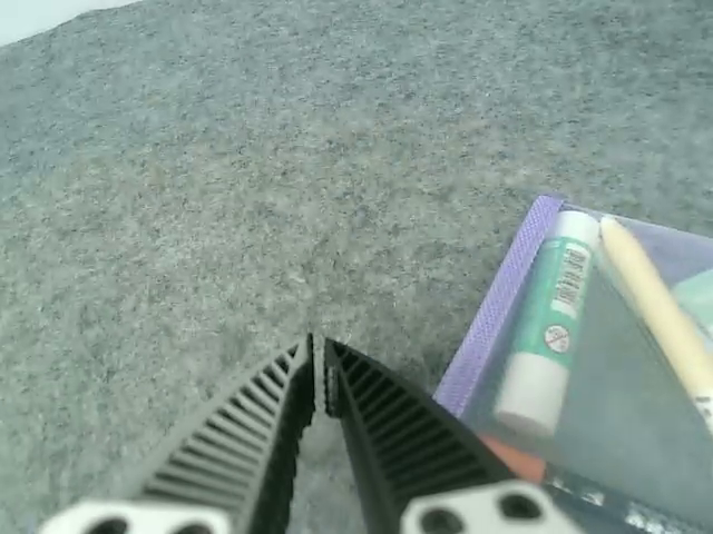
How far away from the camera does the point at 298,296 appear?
8.51 inches

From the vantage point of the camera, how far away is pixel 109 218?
0.260 m

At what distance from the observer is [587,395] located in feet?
0.573

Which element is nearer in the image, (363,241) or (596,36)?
(363,241)

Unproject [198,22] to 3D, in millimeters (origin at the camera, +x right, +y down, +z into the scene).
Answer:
(-107, -169, 348)

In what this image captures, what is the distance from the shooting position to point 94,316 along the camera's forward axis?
0.749 feet

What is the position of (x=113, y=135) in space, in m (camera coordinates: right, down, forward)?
(-0.142, -0.078, 0.297)

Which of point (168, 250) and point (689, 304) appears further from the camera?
point (168, 250)

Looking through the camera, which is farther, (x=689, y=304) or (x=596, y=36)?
(x=596, y=36)

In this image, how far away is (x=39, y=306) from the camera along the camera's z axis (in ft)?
0.777

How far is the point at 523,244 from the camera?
0.667ft

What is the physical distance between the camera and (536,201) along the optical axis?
215 mm

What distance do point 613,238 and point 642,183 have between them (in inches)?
1.81

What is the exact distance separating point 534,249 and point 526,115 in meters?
0.087

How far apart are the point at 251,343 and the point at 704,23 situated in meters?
0.286

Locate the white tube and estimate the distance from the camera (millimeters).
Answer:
(545,324), 180 millimeters

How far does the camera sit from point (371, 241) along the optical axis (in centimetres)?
22.5

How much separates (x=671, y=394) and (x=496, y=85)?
0.172 metres
